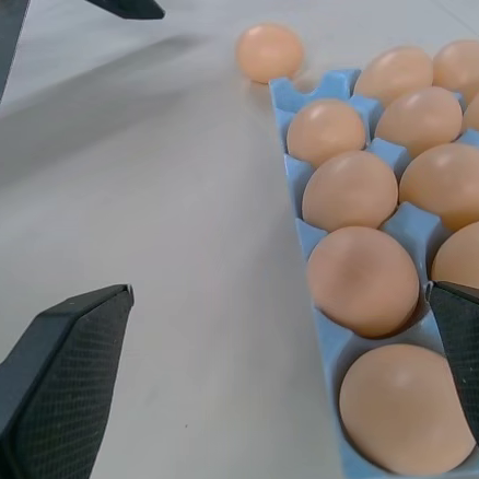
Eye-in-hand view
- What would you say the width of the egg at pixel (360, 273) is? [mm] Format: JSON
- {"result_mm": 42}
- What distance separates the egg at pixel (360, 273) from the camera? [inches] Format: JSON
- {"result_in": 5.9}
